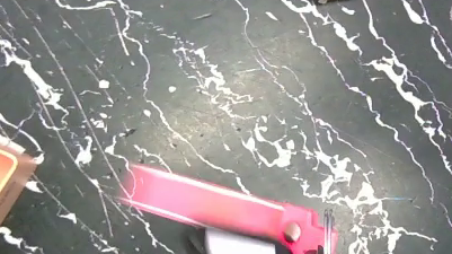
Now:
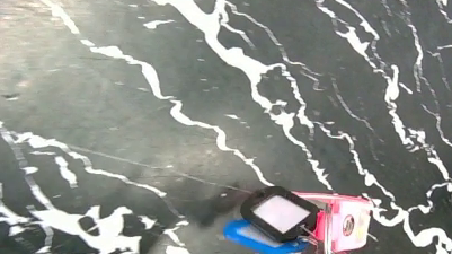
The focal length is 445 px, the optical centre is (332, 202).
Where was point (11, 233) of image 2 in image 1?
[306, 158]
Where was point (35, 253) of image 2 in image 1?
[312, 169]
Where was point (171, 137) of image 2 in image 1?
[373, 130]
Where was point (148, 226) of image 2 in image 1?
[356, 169]
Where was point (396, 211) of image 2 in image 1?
out of view
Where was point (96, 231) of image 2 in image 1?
[335, 166]
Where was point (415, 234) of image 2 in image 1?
out of view
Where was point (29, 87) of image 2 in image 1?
[323, 100]
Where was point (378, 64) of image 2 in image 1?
out of view
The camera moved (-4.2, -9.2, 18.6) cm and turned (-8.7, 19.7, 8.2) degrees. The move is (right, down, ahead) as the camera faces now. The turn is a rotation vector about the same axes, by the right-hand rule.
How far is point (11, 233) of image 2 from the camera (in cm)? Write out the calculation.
In image 1: (306, 158)
Lens distortion: too large to triangulate
Depth ≈ 15.8 cm
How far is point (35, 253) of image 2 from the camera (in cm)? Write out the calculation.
In image 1: (312, 169)
Lens distortion: small
Corrected for the turn = (312, 169) rotated by (8.7, -19.7, -8.2) degrees = (137, 109)
Parallax in y = 109 - 253 = -144 px
Pixels from centre = 109 - 202 = -93 px
Depth = (focal length × move down - pixels from centre × move ahead) / parallax = (445 × (-9.2) - (-93) × 18.6) / (-144) = (-4094 - (-1729.8)) / (-144) = -2364.2 / (-144) = 16.4 cm
